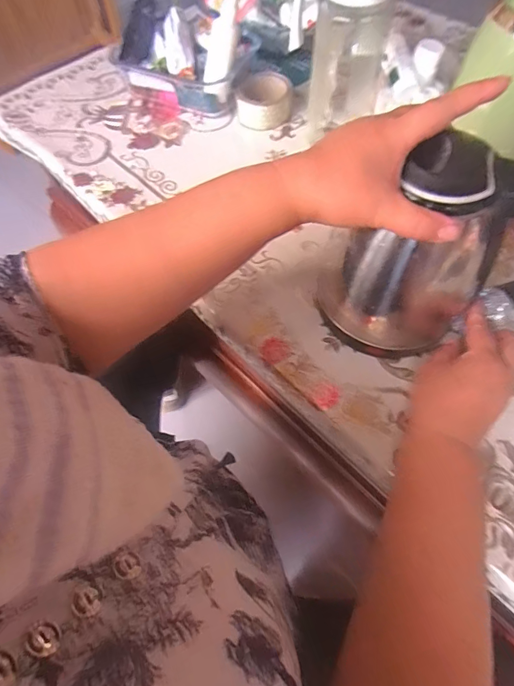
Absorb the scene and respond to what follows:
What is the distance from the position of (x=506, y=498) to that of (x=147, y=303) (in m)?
0.355

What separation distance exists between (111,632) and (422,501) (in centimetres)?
22.4

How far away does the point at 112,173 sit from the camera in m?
0.558

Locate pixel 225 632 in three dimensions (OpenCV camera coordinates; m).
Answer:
(-0.016, 0.146, 0.194)

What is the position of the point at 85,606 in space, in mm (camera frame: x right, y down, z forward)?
(-78, 120, 175)

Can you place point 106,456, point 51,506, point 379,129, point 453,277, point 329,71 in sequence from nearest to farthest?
point 51,506, point 106,456, point 379,129, point 453,277, point 329,71

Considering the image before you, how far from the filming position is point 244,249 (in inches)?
11.64

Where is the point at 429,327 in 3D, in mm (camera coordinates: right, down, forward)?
(170, -15, 377)

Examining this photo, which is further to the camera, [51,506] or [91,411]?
[91,411]

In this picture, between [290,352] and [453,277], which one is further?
[290,352]

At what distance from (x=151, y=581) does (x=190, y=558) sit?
2.8 centimetres

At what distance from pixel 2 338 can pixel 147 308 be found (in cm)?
9.5

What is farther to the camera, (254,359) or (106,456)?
(254,359)

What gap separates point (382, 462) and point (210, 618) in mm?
227

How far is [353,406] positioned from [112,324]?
0.240 meters

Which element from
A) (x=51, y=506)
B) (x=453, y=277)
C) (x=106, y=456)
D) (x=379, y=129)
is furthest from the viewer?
(x=453, y=277)

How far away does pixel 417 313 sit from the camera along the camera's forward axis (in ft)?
1.219

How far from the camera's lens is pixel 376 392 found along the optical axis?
397 millimetres

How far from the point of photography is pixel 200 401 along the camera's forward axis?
3.105ft

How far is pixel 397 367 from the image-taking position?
16.13 inches

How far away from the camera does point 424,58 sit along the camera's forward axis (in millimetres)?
507

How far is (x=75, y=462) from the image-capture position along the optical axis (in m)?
0.188

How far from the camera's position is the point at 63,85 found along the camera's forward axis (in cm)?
67.4
